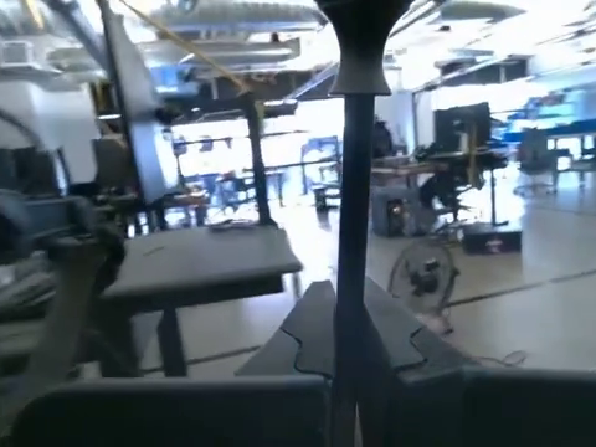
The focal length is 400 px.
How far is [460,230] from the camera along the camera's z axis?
13.829 ft

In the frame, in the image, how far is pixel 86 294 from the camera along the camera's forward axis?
0.45 meters

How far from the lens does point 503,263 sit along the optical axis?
356.1 centimetres

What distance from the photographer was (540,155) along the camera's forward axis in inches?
213.53

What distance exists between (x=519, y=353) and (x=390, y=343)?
2.52 meters

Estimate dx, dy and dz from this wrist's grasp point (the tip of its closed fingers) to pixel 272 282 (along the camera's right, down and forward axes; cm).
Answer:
(-6.0, 9.3, 65.7)

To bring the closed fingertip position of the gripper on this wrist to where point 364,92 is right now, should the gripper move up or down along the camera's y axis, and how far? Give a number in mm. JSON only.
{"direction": "up", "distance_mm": 44}

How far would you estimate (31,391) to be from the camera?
363 mm

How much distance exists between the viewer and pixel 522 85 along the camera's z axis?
5336 millimetres

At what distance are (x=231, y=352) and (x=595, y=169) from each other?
5.45m

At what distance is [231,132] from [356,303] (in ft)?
15.76

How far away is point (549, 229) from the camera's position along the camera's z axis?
14.445ft

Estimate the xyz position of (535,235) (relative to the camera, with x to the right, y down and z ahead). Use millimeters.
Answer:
(2538, 127, 4265)

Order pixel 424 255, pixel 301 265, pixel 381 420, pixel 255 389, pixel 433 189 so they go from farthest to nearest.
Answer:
pixel 433 189, pixel 424 255, pixel 301 265, pixel 381 420, pixel 255 389

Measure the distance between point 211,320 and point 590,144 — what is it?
5365mm

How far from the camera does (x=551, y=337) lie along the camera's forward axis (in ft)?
7.50

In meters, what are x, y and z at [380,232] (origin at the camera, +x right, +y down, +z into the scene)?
(0.976, 0.111, 4.774)

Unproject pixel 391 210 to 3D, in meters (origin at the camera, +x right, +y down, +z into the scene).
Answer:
(1.079, -0.149, 4.646)

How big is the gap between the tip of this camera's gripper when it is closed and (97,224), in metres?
0.47

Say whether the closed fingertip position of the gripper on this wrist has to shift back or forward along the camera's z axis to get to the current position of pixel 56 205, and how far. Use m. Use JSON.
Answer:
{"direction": "forward", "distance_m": 0.300}

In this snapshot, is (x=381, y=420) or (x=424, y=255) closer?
(x=381, y=420)

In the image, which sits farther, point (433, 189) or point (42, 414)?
point (433, 189)

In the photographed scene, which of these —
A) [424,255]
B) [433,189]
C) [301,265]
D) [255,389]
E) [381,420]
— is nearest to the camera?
[255,389]

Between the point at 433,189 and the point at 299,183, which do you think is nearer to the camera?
the point at 433,189

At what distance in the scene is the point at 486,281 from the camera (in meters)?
3.23

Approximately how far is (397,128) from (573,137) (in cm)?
231.3

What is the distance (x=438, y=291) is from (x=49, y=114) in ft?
15.83
